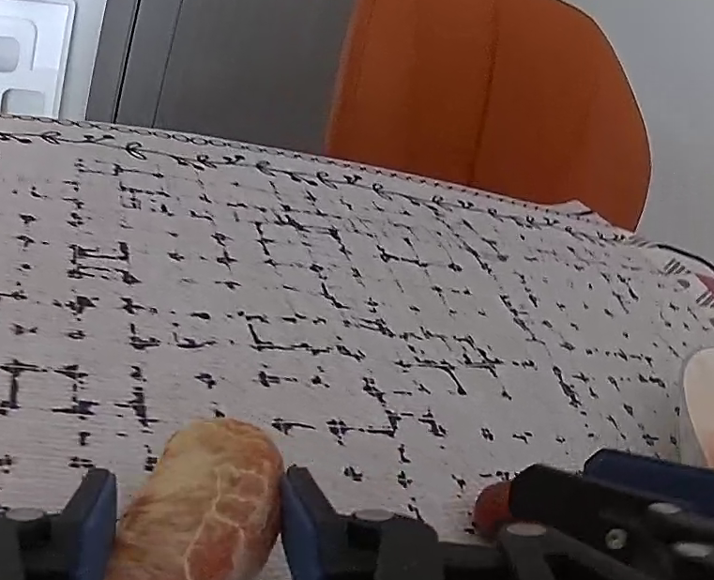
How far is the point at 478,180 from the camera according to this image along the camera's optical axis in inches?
32.26

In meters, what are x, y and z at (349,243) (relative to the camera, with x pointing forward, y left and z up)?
(0.359, 0.004, 0.024)

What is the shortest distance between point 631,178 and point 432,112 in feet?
0.974

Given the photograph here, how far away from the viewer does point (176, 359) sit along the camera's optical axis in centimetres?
23.9

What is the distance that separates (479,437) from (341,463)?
0.066 m

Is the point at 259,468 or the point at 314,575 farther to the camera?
the point at 259,468

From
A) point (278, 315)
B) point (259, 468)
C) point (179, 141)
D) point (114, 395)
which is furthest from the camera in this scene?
point (179, 141)

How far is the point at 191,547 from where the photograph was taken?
0.379 ft

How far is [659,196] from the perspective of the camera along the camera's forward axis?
1.169 meters

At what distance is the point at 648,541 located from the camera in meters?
0.144

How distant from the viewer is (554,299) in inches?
15.58

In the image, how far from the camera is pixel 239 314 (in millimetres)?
274

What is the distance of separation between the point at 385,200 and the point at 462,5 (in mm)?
395

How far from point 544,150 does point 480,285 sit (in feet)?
1.693

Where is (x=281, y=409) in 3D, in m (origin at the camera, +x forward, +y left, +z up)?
(0.235, 0.026, -0.041)

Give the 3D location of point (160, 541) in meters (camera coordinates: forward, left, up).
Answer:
(0.115, 0.034, -0.045)

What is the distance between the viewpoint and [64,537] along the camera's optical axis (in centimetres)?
9.2

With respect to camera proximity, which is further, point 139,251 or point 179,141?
point 179,141

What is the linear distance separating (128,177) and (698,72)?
1089mm

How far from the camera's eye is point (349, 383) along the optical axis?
0.863ft

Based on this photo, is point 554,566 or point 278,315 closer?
point 554,566

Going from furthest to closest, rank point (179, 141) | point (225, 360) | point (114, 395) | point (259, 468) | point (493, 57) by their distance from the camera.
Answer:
point (493, 57)
point (179, 141)
point (225, 360)
point (114, 395)
point (259, 468)

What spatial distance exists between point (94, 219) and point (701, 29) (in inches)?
45.57
